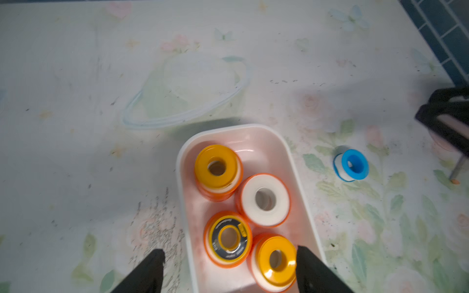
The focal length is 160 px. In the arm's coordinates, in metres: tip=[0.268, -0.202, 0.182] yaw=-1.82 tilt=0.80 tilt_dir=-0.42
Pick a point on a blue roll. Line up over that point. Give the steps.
Blue roll: at (354, 165)
Going straight down, the gripper lands at: (213, 228)
Error right in the image: about 0.268 m
Error up in the image: about 0.097 m
Image right, in the arm's axes = (cos(yaw), sin(yaw)) = (cos(-1.82), sin(-1.82)) = (-0.247, -0.969)
Image up, in the arm's axes = (-sin(yaw), cos(yaw)) = (0.969, -0.247)
Move = error right * image right + error up * image up = 0.268 * (-0.247, -0.969) + 0.097 * (0.969, -0.247) = (0.028, -0.284) m
New position = tip + move = (0.268, -0.202) + (0.028, -0.284) = (0.296, -0.486) m
Length of the move = sqrt(0.028^2 + (-0.284)^2) = 0.285 m
Lined up to begin with (within 0.02 m)? 0.285 >= 0.02, so no
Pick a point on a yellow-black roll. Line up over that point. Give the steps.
Yellow-black roll: at (228, 237)
Going straight down, the gripper lands at: (213, 228)
Error right in the image: about 0.023 m
Error up in the image: about -0.012 m
Image right, in the arm's axes = (cos(yaw), sin(yaw)) = (cos(-1.82), sin(-1.82)) = (-0.247, -0.969)
Image up, in the arm's axes = (-sin(yaw), cos(yaw)) = (0.969, -0.247)
Move = error right * image right + error up * image up = 0.023 * (-0.247, -0.969) + (-0.012) * (0.969, -0.247) = (-0.017, -0.019) m
New position = tip + move = (0.268, -0.202) + (-0.017, -0.019) = (0.251, -0.221) m
Length of the move = sqrt((-0.017)^2 + (-0.019)^2) = 0.025 m
Lined up to begin with (within 0.02 m)? 0.025 >= 0.02, so no
